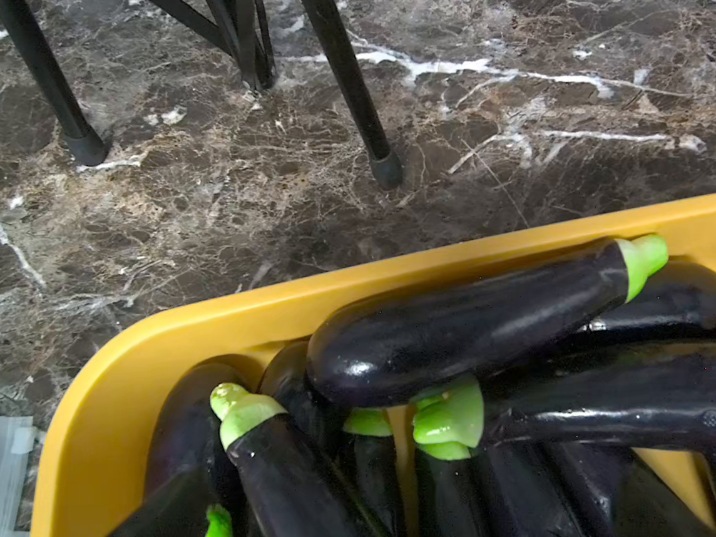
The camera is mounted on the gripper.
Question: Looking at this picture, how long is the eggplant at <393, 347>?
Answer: 14.3 cm

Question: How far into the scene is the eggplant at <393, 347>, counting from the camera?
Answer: 17.1 cm

